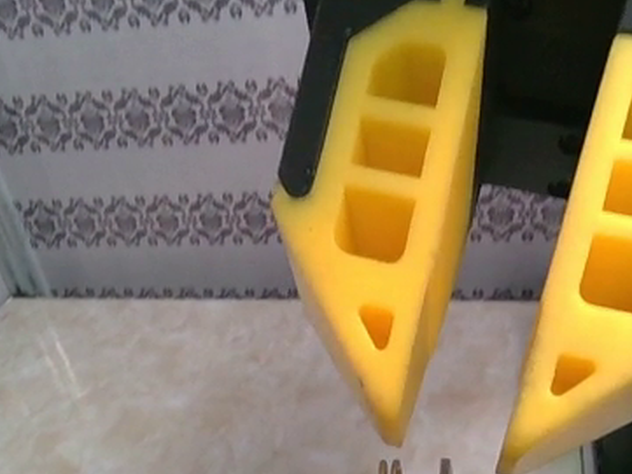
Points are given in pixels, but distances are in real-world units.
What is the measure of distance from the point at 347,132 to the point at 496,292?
74.6 centimetres

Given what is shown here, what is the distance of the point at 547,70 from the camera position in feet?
0.442

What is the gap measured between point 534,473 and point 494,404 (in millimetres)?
90

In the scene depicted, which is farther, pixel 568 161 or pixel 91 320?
pixel 91 320

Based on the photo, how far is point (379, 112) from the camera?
10.7 cm

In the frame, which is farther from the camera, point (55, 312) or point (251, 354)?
point (55, 312)

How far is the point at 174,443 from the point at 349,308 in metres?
0.569

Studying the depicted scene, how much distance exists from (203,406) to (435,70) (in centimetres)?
59.9

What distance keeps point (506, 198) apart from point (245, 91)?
1.028 ft

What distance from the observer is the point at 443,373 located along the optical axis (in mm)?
648

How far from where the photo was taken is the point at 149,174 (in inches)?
34.67

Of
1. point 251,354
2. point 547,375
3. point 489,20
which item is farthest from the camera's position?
point 251,354

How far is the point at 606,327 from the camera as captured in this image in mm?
88

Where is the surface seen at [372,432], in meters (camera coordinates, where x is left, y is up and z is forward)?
(-0.049, -0.172, 0.589)

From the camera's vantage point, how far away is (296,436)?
1.974ft

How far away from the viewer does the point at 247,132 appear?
81.8 centimetres

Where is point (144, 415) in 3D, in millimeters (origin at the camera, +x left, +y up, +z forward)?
(164, -172, 665)

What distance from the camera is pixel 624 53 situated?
0.098 metres

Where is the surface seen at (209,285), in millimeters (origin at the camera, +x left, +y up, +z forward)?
(141, -67, 934)

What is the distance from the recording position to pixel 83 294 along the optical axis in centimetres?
99.8

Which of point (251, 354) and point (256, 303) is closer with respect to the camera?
point (251, 354)

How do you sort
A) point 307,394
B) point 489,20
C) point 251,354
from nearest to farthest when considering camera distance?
point 489,20 < point 307,394 < point 251,354

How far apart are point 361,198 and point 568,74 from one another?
0.188 ft
